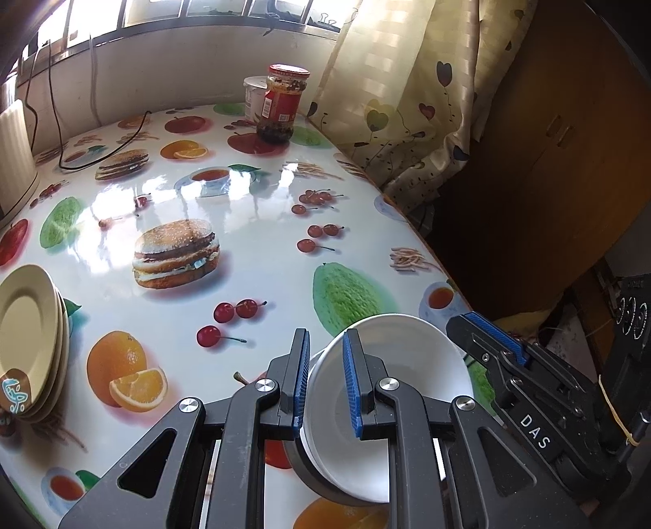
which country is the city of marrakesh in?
marrakesh is in morocco.
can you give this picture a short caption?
gripper at a white bowl on a food-print tablecloth
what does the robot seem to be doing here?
it seems to be gripping or handling a white bowl with its jaws.
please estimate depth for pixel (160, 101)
365mm
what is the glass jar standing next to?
it's standing next to a small white container near the window.
